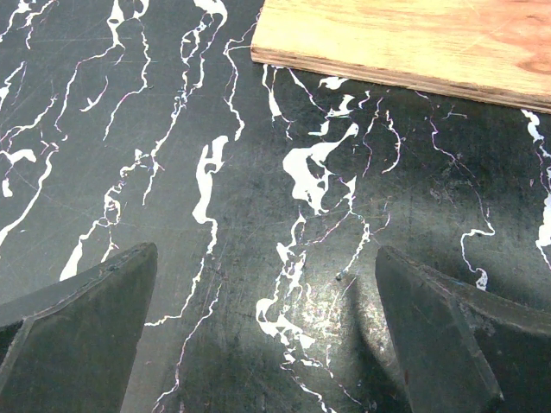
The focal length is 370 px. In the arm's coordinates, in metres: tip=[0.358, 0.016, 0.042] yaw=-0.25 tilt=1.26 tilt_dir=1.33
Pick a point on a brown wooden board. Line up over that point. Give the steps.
Brown wooden board: pixel (482, 49)
Spot straight below the gripper: (267, 272)
Offset right in the image ≈ 0.123 m
Offset up in the image ≈ 0.123 m
Image right, in the arm's axes = (cos(yaw), sin(yaw)) = (cos(-0.25), sin(-0.25)) = (0.969, -0.247)
Image up, in the arm's axes = (-sin(yaw), cos(yaw)) = (0.247, 0.969)
Move = offset right × image right + offset up × image up = 0.123 × (0.969, -0.247) + 0.123 × (0.247, 0.969) = (0.150, 0.089) m
Goal = tip + move = (0.358, 0.016) + (0.150, 0.089) = (0.508, 0.105) m
Distance to move = √(0.150² + 0.089²) = 0.174 m
Lined up to begin with (within 0.02 m)? 0.174 ≥ 0.02, so no
